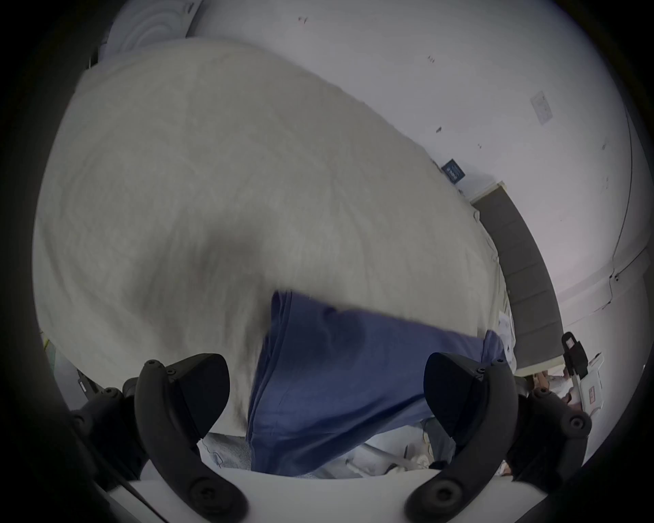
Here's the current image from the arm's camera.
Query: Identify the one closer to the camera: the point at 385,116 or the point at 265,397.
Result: The point at 265,397
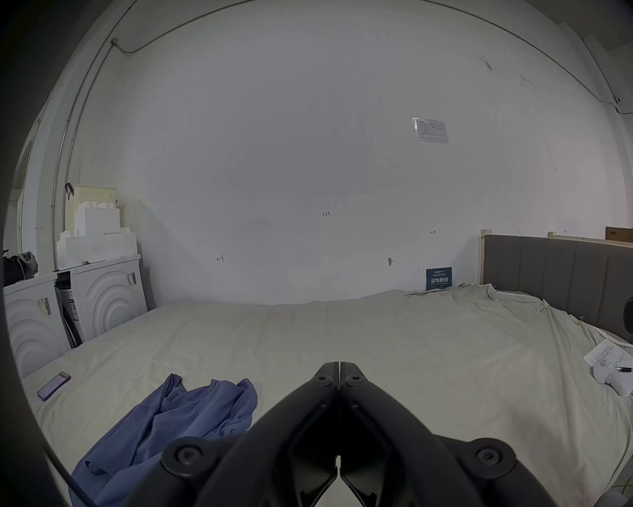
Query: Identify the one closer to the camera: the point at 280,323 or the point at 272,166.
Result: The point at 280,323
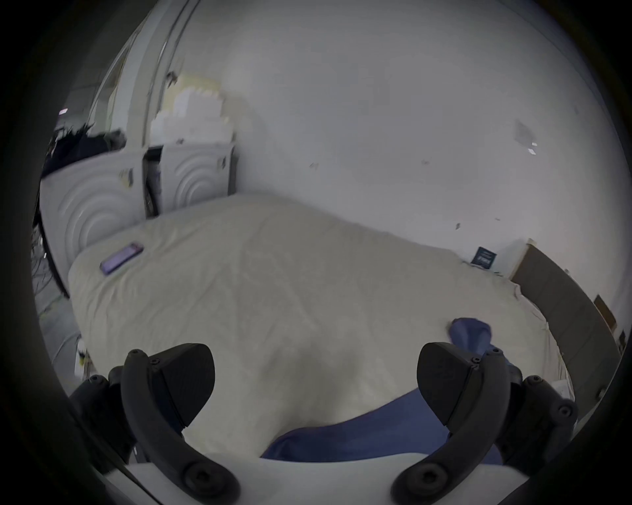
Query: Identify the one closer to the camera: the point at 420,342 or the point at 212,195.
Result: The point at 420,342
